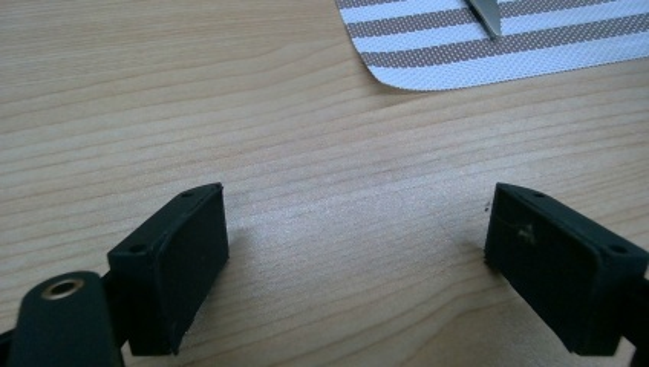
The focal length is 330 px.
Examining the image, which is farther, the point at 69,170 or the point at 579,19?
the point at 579,19

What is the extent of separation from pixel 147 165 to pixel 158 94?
34 mm

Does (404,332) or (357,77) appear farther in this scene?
(357,77)

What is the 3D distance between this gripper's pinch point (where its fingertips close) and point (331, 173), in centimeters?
1.4

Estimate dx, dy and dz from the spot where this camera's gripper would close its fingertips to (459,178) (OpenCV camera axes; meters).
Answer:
(0.038, -0.010, 0.002)

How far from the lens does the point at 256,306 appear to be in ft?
0.314

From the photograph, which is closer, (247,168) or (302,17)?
(247,168)

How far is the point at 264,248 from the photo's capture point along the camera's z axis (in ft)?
0.341

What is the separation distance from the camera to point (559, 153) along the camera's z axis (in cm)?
12.1

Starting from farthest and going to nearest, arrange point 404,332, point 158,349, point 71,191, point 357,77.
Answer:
point 357,77 > point 71,191 > point 404,332 > point 158,349

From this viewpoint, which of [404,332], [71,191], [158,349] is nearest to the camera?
[158,349]

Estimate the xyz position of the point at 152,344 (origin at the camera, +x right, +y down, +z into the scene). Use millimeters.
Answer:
(-34, 32, 65)

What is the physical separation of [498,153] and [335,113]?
0.202ft

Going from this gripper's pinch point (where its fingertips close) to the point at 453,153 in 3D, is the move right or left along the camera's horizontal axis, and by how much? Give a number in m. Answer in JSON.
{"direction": "right", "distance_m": 0.037}

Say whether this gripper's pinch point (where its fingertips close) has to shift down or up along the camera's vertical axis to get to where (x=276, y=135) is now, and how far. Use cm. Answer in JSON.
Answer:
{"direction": "up", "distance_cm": 2.6}

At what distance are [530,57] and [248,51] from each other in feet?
0.401

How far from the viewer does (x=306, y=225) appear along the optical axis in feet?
0.353

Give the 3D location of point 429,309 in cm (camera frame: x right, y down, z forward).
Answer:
(3.0, 3.6, 9.6)

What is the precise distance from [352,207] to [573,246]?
6.1 cm

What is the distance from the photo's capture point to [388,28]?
0.151m

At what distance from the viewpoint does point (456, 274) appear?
0.100 m

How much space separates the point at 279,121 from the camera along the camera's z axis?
0.416 feet

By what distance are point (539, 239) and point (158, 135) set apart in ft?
0.408

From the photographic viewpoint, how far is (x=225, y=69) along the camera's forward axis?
0.139 m

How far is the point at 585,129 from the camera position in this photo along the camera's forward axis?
0.413 feet

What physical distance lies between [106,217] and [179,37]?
0.286 feet

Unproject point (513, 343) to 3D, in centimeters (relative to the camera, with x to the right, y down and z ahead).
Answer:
(5.2, 4.4, 9.1)
